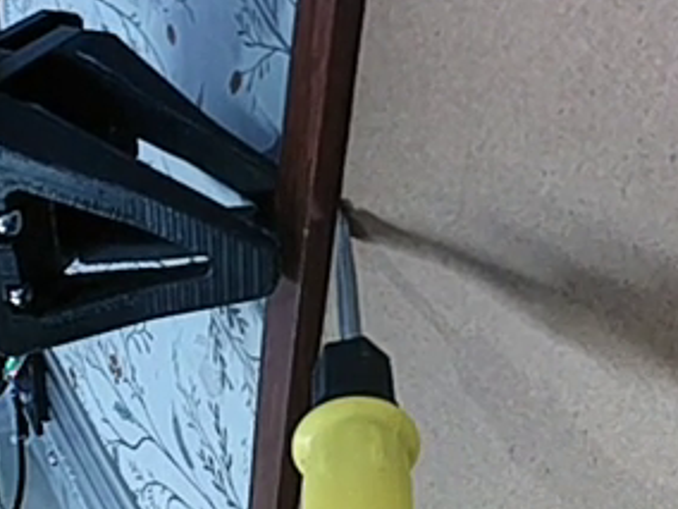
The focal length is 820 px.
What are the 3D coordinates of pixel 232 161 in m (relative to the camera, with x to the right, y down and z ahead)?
(-0.027, -0.023, 0.201)

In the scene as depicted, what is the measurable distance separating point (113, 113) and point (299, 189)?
0.061m

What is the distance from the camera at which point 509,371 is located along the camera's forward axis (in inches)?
5.70

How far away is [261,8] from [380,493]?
0.490 feet

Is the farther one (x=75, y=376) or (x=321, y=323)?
(x=75, y=376)

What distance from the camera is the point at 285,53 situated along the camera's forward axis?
0.207 metres

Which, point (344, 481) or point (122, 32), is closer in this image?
point (344, 481)

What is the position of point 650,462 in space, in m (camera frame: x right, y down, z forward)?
(0.049, 0.034, 0.120)

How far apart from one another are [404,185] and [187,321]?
0.151 metres

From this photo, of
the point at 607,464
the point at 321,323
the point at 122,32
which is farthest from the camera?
the point at 122,32

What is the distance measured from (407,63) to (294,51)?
0.030 m

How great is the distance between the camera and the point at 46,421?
1.775 feet

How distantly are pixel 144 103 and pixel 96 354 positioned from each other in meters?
0.233

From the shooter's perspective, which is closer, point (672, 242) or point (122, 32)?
point (672, 242)

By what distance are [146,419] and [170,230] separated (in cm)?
19.7

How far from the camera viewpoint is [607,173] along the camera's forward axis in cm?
11.9

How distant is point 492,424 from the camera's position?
0.150 meters

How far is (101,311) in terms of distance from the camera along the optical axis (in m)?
0.195

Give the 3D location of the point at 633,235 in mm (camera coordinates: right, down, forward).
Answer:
(44, -2, 117)

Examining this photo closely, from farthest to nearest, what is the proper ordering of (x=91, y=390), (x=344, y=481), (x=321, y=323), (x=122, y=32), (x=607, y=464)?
(x=91, y=390) → (x=122, y=32) → (x=321, y=323) → (x=607, y=464) → (x=344, y=481)

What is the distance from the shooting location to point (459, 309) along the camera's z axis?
0.502ft

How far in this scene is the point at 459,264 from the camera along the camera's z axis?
0.151m

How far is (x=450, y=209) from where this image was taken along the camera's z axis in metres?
0.150
